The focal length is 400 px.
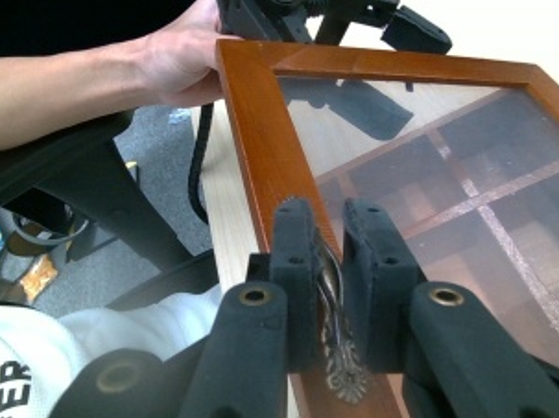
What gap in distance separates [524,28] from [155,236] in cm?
46.4

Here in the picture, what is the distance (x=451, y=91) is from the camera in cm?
22.6

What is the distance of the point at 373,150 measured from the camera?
186mm

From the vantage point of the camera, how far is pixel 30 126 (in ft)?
1.223

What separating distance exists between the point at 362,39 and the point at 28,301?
170.0 centimetres

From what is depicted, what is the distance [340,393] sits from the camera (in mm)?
88

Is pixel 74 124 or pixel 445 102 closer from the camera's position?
pixel 445 102

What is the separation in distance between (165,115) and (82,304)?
88.6 centimetres

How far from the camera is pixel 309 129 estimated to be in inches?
7.23

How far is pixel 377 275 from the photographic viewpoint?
0.248ft

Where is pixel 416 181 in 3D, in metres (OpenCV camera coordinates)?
(0.062, -0.013, 0.181)

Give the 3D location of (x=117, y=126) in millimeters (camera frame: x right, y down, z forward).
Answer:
(-149, -77, 373)

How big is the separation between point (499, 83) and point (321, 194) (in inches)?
6.09

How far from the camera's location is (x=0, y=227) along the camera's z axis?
5.465ft

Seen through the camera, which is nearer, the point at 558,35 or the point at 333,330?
the point at 333,330

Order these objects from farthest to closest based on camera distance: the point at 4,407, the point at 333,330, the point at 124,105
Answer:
1. the point at 124,105
2. the point at 4,407
3. the point at 333,330

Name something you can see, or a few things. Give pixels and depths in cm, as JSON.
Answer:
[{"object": "small metal clasp", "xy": [336, 341], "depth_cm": 9.1}]

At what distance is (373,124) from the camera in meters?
0.196
